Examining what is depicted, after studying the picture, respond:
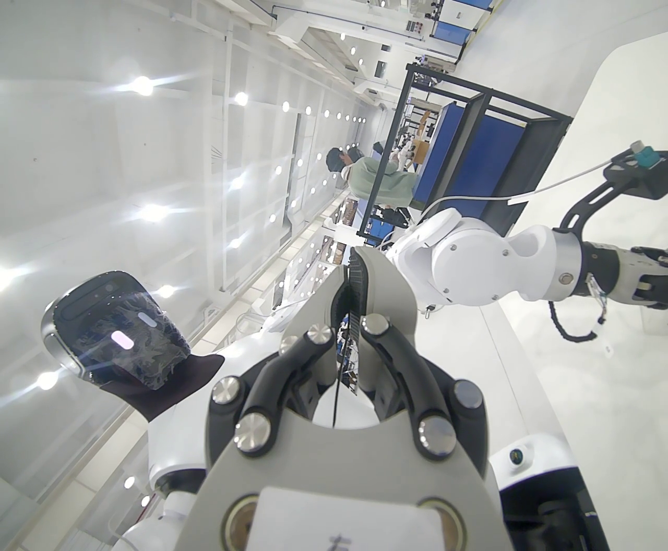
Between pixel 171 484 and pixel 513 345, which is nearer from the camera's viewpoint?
pixel 171 484

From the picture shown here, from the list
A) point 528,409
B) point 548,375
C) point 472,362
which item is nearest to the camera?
point 548,375

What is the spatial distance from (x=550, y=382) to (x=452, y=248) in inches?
14.38

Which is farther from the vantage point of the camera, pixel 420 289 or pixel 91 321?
pixel 91 321

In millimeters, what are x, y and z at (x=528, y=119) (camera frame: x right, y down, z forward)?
(1028, -794, 1265)

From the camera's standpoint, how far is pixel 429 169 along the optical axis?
5.724 ft

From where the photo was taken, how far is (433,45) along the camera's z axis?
194.33 inches

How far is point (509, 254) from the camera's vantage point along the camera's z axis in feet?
0.725

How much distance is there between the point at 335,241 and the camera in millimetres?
6410

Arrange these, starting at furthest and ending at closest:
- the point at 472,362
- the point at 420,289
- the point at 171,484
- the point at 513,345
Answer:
the point at 472,362 > the point at 513,345 > the point at 171,484 > the point at 420,289

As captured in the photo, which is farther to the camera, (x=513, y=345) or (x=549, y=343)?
(x=513, y=345)

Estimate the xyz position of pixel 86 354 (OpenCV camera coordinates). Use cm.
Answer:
(-40.2, 13.9, 36.0)

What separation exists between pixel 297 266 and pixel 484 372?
5.052 metres

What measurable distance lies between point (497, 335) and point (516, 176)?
103.4 centimetres

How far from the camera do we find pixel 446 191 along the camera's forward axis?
121.5 centimetres

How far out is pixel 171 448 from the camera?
352 mm

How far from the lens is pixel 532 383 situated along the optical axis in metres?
1.229

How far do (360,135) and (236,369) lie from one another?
7.360m

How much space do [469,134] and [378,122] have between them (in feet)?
21.260

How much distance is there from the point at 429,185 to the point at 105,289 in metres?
1.862

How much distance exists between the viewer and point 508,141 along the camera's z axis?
1405 mm

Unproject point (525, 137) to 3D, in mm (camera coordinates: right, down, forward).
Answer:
(1042, -719, 1315)

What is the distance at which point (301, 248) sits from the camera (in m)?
6.135
